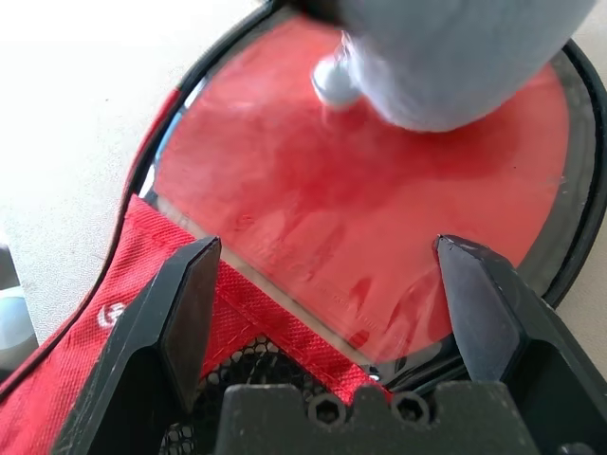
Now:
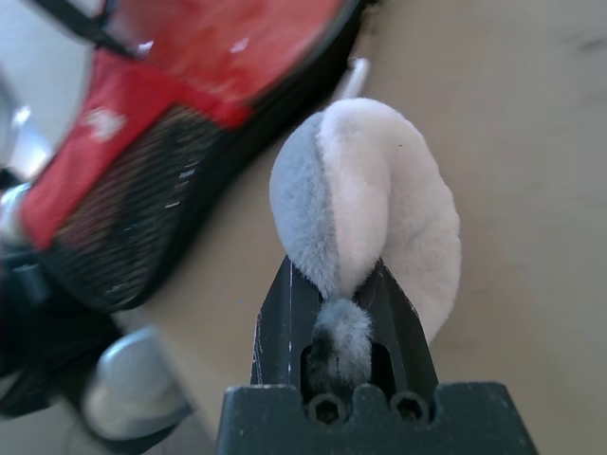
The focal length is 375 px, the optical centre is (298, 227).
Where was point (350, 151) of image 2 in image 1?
out of view
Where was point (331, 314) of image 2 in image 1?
out of view
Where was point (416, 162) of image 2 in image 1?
out of view
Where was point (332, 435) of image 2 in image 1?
on the gripper
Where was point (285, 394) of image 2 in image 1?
on the gripper
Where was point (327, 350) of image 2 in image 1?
moved
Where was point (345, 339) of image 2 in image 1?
out of view
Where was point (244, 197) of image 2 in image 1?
out of view
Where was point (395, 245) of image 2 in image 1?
out of view
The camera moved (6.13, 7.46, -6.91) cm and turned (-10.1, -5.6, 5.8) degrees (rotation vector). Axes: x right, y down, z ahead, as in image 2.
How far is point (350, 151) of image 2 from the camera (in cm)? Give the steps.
Same point in image 1: out of view, so can't triangulate
Estimated depth ≈ 10.3 cm
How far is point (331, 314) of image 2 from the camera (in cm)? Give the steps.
Same point in image 1: out of view, so can't triangulate
Estimated depth ≈ 8.6 cm
